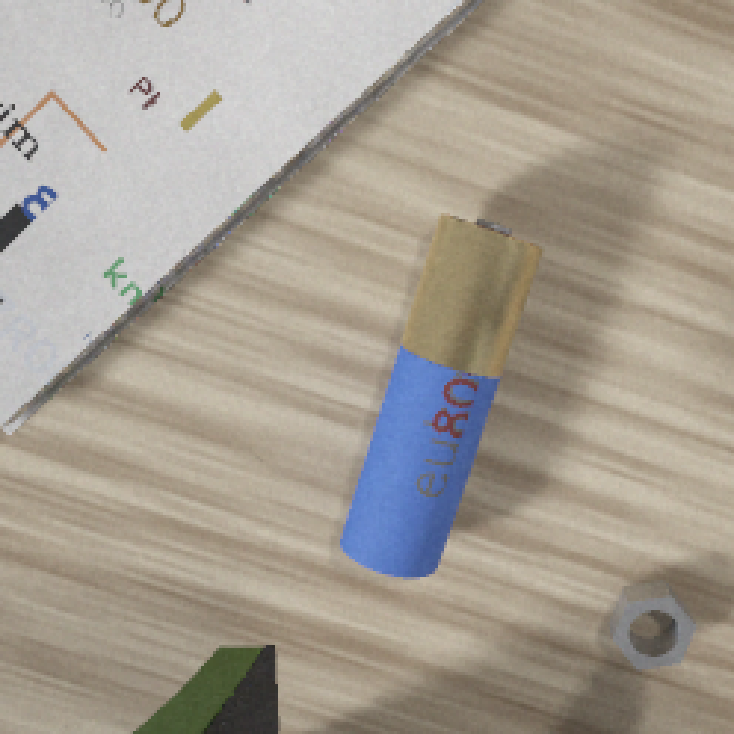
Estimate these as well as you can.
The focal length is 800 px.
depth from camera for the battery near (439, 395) 15.1 cm
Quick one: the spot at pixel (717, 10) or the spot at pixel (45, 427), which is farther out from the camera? The spot at pixel (45, 427)
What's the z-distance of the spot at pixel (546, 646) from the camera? 17.6 cm
